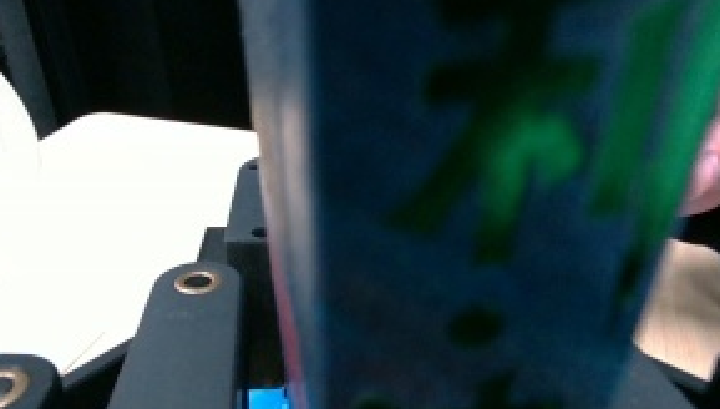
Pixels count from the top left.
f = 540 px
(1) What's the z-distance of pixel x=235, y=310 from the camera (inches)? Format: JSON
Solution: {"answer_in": 2.7}
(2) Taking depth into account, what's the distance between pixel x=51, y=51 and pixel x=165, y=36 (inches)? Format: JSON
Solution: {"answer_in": 13.6}
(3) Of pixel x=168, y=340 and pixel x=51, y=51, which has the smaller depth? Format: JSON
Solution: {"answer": "pixel x=168, y=340"}
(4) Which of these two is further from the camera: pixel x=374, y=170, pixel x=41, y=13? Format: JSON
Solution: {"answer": "pixel x=41, y=13"}
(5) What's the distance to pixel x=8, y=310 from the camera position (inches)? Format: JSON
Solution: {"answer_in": 12.8}
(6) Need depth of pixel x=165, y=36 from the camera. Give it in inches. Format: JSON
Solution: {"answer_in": 47.7}
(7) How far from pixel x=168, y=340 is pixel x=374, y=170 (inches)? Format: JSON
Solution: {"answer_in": 1.5}
